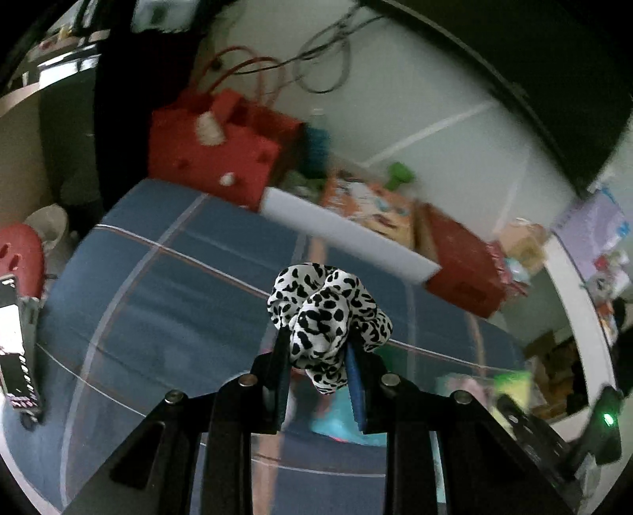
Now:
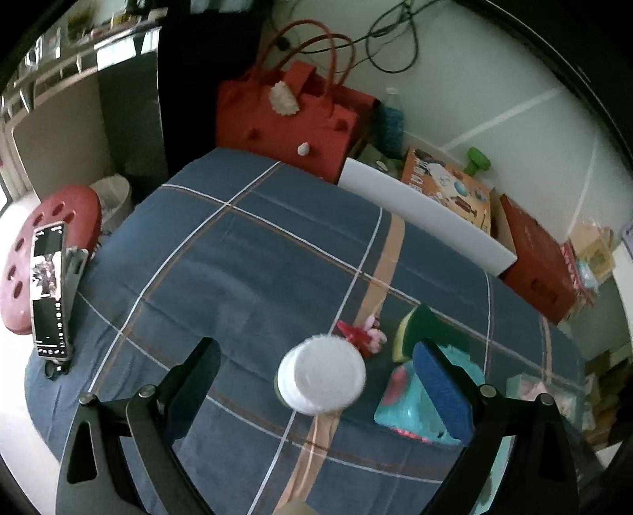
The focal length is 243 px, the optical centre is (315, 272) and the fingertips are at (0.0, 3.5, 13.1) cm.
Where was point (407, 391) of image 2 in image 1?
[336, 404]
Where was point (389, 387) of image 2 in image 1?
[319, 403]
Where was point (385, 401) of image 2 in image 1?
[319, 415]
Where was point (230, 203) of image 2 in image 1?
[161, 244]
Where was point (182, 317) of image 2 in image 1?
[134, 362]
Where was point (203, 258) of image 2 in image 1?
[144, 302]
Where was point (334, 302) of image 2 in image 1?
[264, 334]
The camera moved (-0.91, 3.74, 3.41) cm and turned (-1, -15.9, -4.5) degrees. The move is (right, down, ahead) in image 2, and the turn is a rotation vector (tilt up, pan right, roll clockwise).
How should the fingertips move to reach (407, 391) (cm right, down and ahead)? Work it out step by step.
Match in image 1: (336, 404)
Lens distortion: too large to triangulate
Estimated depth ~ 17.7 cm
Right of the camera ~ 7.8 cm
Down from the camera ~ 10.0 cm
Offset = (right, down, depth) - fingertips = (7.8, 10.0, 17.7) - (0.0, 3.5, 13.1) = (7.8, 6.5, 4.6) cm
Between the fingers? no
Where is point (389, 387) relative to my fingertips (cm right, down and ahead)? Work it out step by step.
Match in image 1: (319, 403)
Lens distortion: too large to triangulate
Estimated depth ~ 23.4 cm
Right of the camera ~ 8.0 cm
Down from the camera ~ 12.4 cm
Offset = (right, down, depth) - fingertips = (8.0, 12.4, 23.4) - (0.0, 3.5, 13.1) = (8.0, 8.9, 10.3) cm
Between the fingers? no
